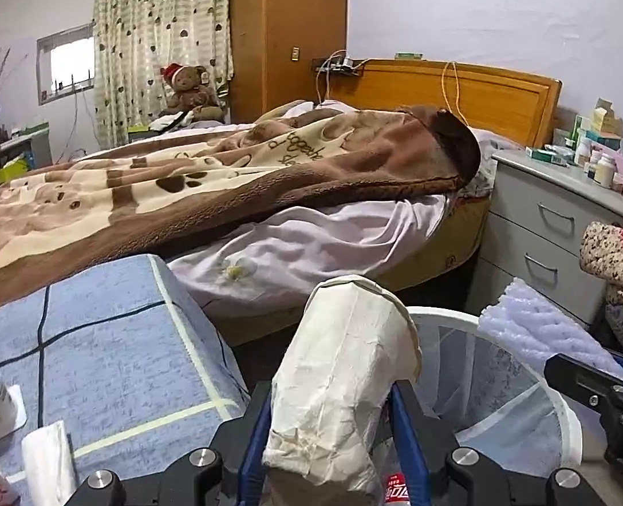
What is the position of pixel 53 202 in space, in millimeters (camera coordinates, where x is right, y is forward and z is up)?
(-788, 859, 183)

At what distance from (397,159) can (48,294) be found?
30.75 inches

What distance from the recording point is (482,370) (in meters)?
0.307

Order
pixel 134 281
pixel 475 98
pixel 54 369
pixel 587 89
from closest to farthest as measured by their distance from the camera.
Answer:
pixel 54 369
pixel 134 281
pixel 587 89
pixel 475 98

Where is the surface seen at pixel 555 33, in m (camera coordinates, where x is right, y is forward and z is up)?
(0.826, 0.842, 0.826)

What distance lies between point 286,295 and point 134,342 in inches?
13.00

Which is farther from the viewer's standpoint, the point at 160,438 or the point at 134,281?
the point at 134,281

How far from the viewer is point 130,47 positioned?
1.961 meters

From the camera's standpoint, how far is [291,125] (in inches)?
46.04

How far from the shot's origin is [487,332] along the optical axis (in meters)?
0.170

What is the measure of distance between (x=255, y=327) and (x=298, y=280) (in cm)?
11.5

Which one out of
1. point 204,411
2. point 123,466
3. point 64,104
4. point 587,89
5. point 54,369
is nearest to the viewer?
point 123,466

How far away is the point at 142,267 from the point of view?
0.418 m

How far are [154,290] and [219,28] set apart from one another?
8.278 feet

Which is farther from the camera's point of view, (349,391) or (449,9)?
(449,9)

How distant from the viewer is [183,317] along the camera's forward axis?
0.341m

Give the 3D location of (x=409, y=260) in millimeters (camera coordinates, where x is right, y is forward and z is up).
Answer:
(222, 778, -14)

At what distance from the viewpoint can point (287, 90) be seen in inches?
76.27

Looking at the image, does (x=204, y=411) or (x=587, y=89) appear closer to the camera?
(x=204, y=411)

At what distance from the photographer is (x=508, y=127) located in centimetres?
104.2

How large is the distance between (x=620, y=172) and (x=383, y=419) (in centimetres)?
95.6

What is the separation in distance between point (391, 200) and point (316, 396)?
69.6 centimetres

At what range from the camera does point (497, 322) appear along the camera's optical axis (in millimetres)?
168
